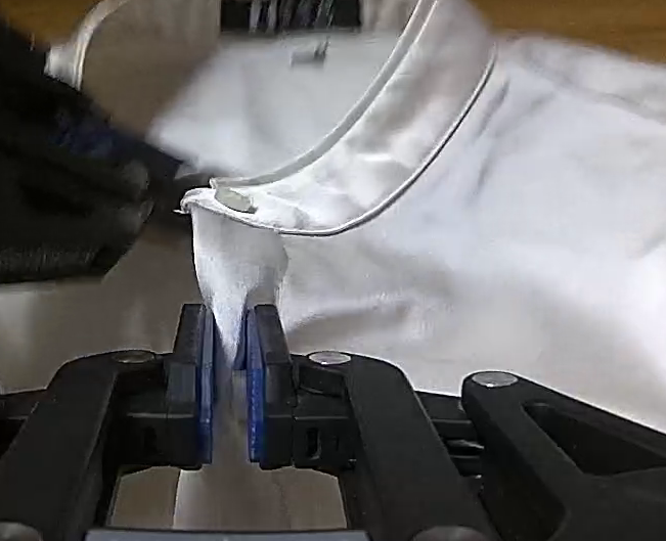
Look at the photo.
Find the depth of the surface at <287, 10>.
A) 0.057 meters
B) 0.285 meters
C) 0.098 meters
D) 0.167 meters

B

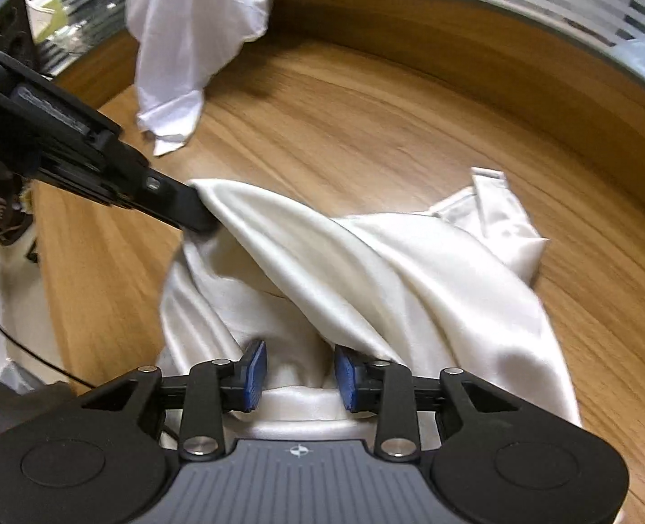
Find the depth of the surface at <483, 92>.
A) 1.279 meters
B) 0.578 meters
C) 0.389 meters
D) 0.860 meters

C

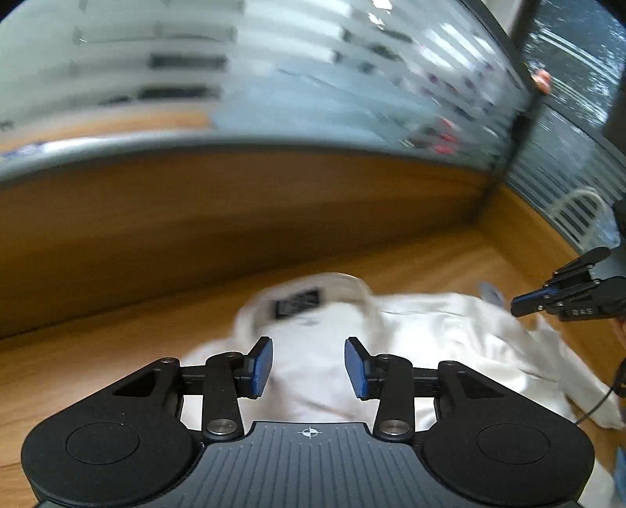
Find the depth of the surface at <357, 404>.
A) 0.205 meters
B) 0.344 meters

A

